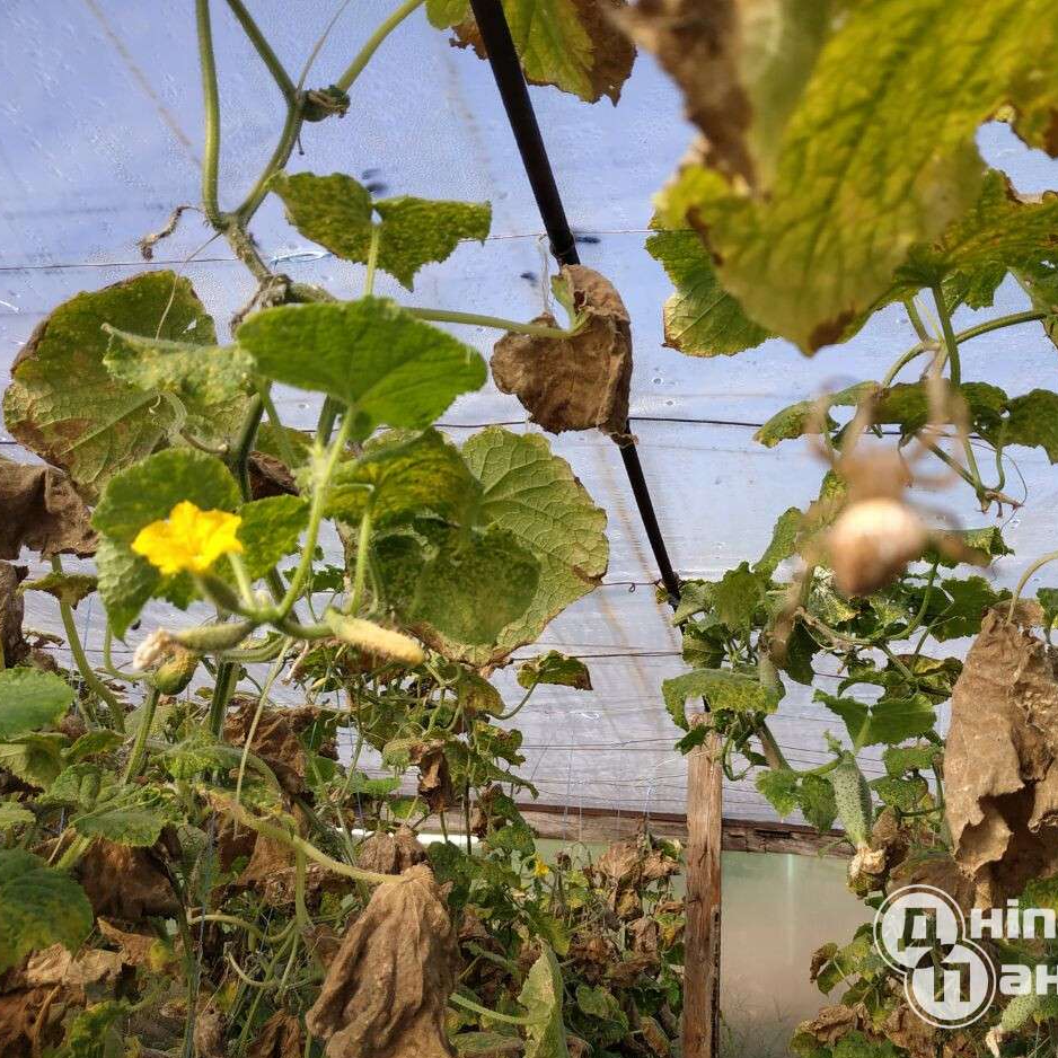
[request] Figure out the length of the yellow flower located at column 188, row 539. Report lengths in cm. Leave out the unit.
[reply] 4
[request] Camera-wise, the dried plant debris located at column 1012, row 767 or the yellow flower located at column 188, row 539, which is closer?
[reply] yellow flower
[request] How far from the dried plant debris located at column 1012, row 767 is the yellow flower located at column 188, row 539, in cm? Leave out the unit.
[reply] 41
